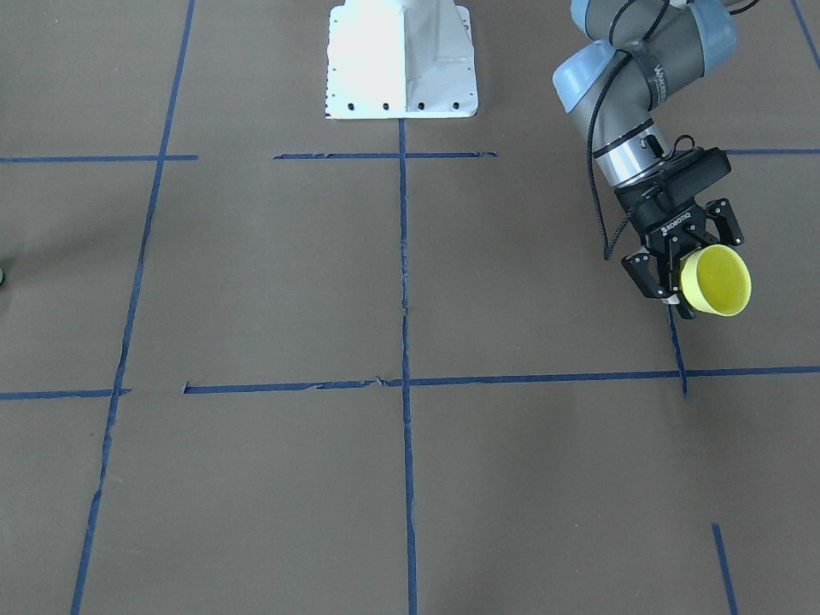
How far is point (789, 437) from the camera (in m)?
0.821
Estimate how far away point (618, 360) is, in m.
0.860
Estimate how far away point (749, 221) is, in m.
0.974
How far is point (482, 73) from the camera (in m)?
1.067
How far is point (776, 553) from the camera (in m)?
0.757
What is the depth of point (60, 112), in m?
1.003
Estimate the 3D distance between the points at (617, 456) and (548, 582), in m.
0.189
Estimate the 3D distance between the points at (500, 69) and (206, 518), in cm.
88.2
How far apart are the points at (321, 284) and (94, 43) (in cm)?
65.7
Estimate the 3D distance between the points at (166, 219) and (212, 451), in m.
0.381
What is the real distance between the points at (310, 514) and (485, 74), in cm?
79.8
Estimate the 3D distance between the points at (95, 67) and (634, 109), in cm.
94.6
